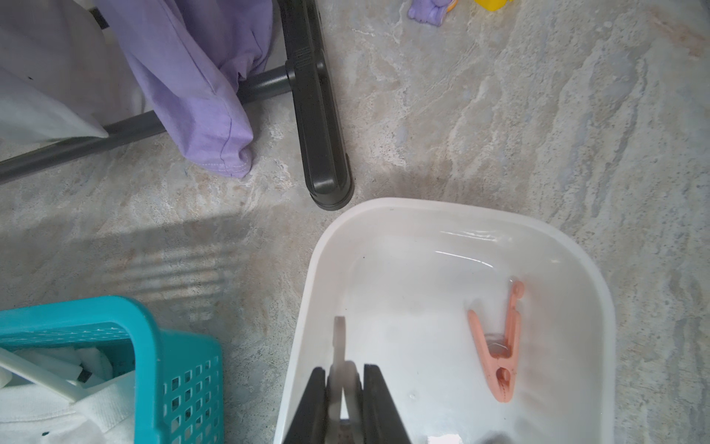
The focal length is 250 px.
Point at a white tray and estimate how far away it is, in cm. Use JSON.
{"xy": [384, 214], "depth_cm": 17.4}
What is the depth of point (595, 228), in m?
0.19
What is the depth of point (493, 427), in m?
0.17
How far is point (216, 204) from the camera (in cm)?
25.6
